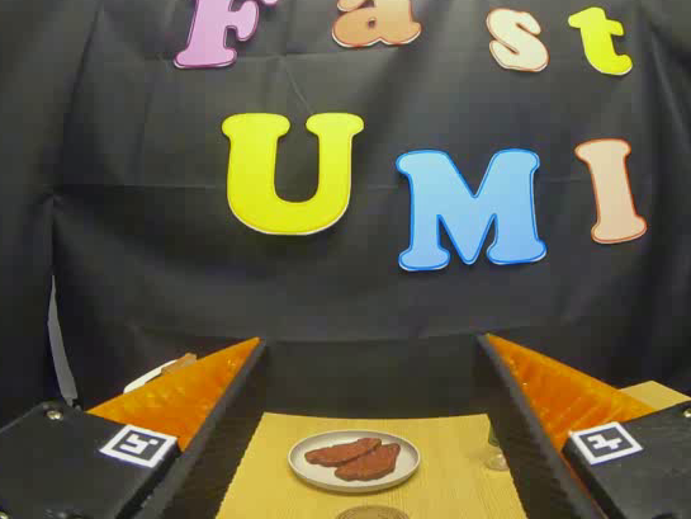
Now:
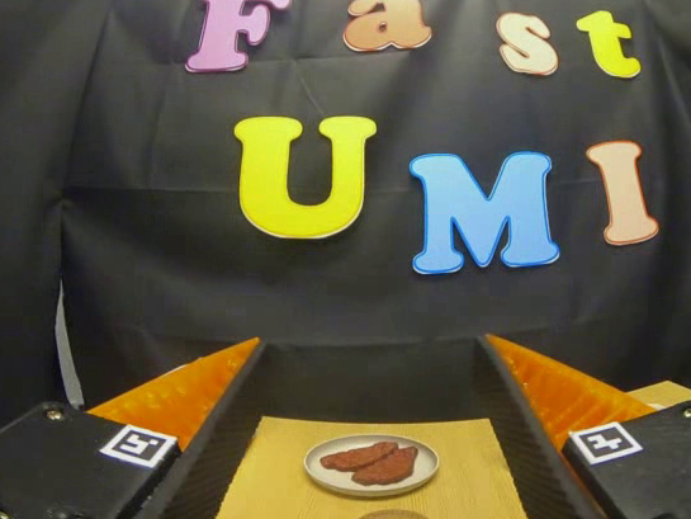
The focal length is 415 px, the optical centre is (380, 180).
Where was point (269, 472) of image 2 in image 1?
[253, 467]
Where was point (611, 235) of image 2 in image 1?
[599, 233]
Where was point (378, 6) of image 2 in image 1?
[367, 2]
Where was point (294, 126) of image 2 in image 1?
[282, 122]
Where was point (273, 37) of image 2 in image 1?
[261, 33]
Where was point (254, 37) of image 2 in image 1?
[242, 33]
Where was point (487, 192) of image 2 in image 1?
[474, 189]
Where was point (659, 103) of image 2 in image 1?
[650, 101]
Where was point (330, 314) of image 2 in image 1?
[316, 310]
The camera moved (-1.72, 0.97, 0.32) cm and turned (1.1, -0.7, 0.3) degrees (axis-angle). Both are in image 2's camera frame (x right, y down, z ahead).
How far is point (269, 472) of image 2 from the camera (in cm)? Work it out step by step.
Match in image 1: (253, 467)
Lens distortion: too large to triangulate
Depth ≈ 44.9 cm
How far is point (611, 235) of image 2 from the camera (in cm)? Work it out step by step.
Match in image 1: (599, 233)
Lens distortion: too large to triangulate
Depth ≈ 86.0 cm
